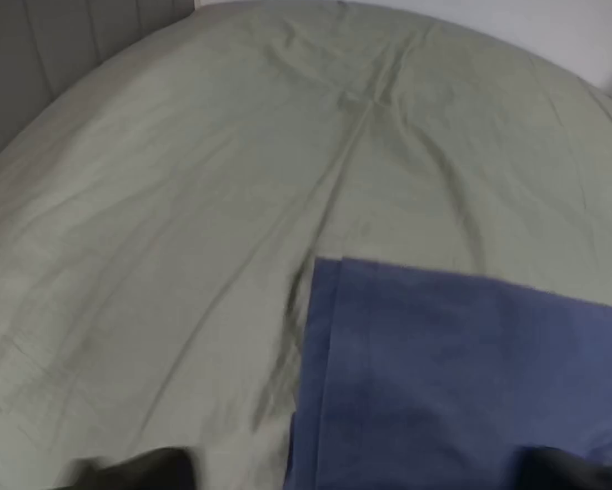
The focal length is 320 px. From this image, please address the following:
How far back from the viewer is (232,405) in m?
0.140

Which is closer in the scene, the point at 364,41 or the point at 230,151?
the point at 230,151

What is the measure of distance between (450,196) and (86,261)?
0.916 ft

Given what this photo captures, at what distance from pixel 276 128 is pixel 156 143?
0.379ft

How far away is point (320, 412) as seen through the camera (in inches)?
5.41

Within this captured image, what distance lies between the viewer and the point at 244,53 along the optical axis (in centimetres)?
43.3

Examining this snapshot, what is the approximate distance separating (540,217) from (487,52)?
1.919ft

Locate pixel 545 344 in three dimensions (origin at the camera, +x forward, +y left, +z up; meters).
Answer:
(0.153, -0.150, -0.057)

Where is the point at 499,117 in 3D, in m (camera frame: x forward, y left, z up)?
(0.341, -0.237, 0.177)

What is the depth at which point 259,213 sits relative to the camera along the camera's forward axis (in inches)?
8.58

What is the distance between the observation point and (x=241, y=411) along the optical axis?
0.138 meters

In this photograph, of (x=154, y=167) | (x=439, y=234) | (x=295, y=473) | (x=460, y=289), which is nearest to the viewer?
(x=295, y=473)

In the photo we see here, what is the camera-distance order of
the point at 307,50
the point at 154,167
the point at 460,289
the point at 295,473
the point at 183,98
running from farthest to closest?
the point at 307,50 → the point at 183,98 → the point at 154,167 → the point at 460,289 → the point at 295,473

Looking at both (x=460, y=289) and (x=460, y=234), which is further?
(x=460, y=234)

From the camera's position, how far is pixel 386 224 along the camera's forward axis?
0.213m

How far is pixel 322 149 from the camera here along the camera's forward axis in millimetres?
265

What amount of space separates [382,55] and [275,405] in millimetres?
495

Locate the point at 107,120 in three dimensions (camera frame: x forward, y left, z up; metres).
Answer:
(0.329, 0.243, 0.160)

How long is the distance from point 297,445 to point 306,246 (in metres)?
0.117

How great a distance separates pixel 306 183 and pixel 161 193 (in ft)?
0.371

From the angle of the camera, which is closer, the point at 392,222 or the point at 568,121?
the point at 392,222

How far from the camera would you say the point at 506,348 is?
0.153 meters

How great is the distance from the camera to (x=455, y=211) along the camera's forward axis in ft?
0.737
